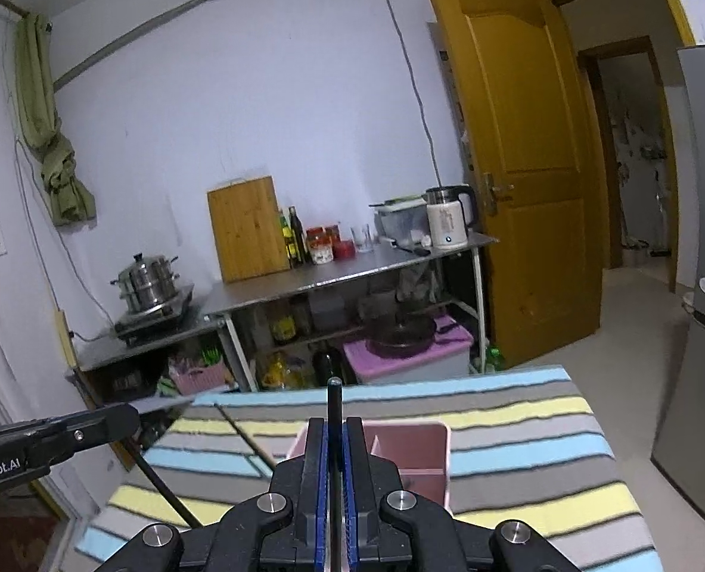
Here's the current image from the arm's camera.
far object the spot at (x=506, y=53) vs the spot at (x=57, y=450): spot at (x=506, y=53)
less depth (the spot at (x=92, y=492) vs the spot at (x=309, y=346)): spot at (x=92, y=492)
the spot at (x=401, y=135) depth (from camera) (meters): 1.7
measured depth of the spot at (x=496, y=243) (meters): 1.6
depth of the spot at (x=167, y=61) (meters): 1.4
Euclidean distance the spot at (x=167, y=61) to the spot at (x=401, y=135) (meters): 1.2
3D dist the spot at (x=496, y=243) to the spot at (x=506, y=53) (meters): 0.9
